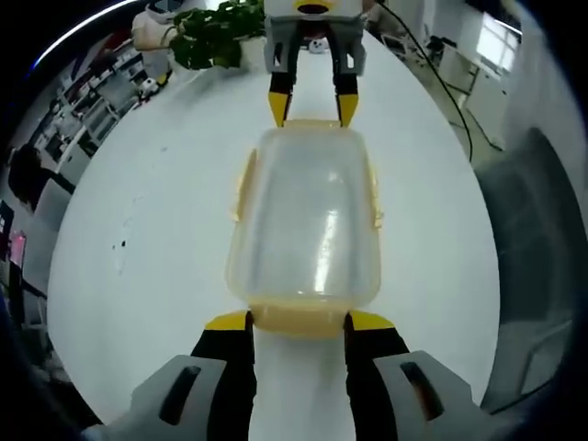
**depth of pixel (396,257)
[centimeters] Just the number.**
19.3

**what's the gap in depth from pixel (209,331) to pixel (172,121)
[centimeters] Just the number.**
28.8

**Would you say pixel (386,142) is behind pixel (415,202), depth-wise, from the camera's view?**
Yes.

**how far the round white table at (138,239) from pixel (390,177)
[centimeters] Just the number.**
38.6

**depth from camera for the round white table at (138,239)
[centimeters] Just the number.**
22.8

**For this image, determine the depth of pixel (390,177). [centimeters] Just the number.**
23.9

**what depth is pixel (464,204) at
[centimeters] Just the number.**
21.3

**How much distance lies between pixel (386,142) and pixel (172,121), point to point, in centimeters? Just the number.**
48.2

